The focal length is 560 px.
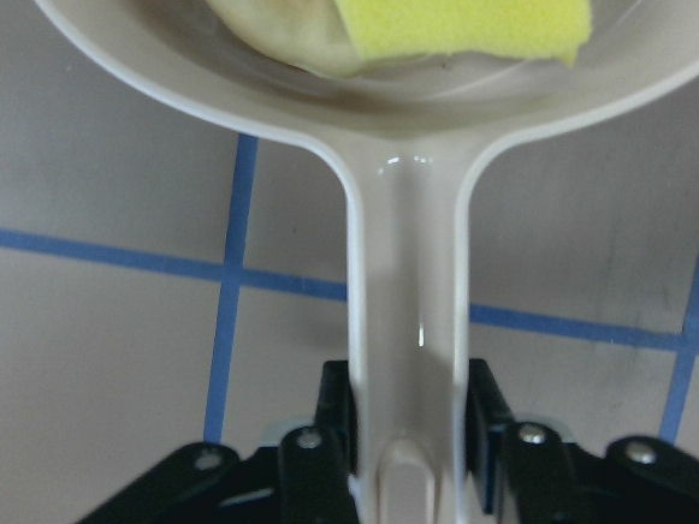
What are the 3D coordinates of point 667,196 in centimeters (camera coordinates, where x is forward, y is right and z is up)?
(27.4, 15.8, 3.3)

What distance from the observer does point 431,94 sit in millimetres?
186

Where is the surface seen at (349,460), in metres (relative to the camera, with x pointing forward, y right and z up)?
(0.138, 0.000, -0.049)

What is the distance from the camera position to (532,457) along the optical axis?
0.334 feet

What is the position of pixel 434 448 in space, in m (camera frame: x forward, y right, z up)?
(0.149, 0.023, -0.050)

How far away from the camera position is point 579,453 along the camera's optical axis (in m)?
0.11

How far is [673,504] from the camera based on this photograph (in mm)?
94

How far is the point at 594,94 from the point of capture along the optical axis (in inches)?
5.92

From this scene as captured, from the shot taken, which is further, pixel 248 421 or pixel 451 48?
pixel 248 421

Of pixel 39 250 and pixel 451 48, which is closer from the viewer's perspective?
pixel 451 48

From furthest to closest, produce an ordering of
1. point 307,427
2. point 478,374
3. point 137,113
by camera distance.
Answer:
point 137,113, point 478,374, point 307,427

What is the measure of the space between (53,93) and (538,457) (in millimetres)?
279

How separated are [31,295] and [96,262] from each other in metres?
0.04

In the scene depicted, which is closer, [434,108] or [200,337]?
[434,108]

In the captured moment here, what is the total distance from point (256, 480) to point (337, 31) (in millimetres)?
138

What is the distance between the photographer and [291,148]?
27.7 centimetres

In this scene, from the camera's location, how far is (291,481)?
0.10m

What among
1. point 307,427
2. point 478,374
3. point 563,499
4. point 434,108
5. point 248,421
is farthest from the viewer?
point 248,421

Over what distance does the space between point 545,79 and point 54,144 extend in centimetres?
23.4

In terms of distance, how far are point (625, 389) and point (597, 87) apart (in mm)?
192

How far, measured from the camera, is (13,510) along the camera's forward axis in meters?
0.31

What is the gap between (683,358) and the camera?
0.29m

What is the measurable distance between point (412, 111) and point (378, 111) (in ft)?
0.04
